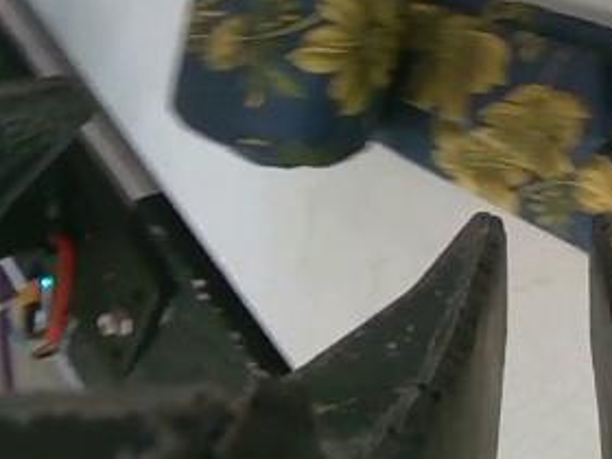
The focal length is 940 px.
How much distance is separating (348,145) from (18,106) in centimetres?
9.2

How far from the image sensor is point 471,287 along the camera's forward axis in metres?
0.115

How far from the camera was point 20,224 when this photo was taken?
47.6 cm

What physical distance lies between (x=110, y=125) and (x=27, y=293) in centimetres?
10.7

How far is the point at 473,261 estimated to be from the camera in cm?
12.1

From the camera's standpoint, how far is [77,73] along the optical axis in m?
0.473

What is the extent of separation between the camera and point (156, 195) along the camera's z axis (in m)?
0.447

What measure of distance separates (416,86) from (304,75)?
4.7cm

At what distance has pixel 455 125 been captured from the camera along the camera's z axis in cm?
28.2

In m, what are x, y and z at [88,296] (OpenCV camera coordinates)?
(-0.097, 0.030, 0.487)

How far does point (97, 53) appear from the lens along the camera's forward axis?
455 millimetres

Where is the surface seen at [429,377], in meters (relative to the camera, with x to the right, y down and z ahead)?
(0.012, 0.014, 0.090)

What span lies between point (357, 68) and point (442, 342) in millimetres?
176

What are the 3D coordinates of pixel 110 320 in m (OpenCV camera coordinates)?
(-0.085, 0.040, 0.474)

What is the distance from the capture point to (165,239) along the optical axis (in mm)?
441

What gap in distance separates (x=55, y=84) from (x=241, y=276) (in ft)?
0.622

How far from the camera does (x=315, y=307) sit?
1.220 feet
